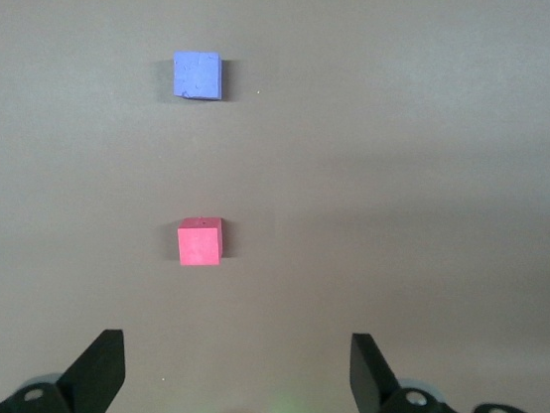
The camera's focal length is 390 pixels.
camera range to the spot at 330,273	0.659 m
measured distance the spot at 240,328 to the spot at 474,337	0.421 m
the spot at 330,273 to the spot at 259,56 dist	0.369 m
